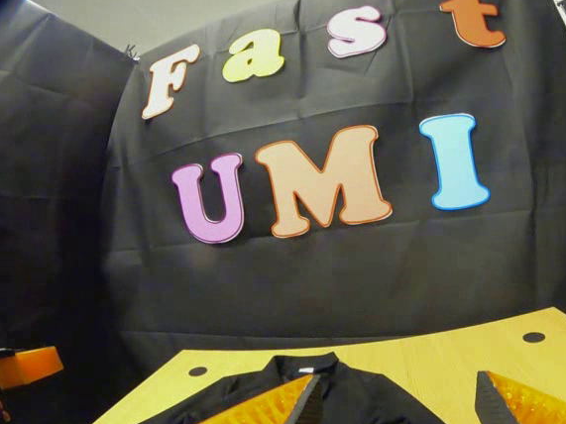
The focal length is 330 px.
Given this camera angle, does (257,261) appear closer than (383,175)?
No

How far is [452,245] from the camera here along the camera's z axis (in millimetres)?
771

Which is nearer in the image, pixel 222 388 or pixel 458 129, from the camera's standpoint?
pixel 222 388

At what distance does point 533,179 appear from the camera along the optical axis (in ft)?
2.211

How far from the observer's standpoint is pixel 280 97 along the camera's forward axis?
3.200 feet

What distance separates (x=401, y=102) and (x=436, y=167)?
237mm

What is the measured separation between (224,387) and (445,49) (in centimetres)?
115.3

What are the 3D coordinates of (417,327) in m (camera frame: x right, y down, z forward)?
(0.361, 0.360, 0.789)

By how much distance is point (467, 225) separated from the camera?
29.83 inches

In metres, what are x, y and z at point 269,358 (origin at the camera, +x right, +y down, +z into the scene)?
(-0.055, 0.401, 0.741)

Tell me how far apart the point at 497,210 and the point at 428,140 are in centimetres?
28.7

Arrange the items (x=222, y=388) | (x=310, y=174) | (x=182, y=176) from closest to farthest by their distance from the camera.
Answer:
(x=222, y=388)
(x=310, y=174)
(x=182, y=176)

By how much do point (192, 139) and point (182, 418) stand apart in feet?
3.022

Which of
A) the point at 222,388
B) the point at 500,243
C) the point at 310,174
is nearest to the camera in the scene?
the point at 222,388

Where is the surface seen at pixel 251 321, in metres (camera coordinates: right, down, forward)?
(-0.116, 0.380, 0.984)

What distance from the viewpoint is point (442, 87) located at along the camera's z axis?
794mm

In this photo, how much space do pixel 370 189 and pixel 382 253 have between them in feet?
0.655

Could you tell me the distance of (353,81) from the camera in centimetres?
89.1

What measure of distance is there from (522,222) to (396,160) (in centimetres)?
39.4

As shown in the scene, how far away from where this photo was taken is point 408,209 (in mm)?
825

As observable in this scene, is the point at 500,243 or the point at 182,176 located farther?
the point at 182,176

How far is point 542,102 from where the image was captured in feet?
2.149

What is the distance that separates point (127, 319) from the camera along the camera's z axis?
1163 millimetres
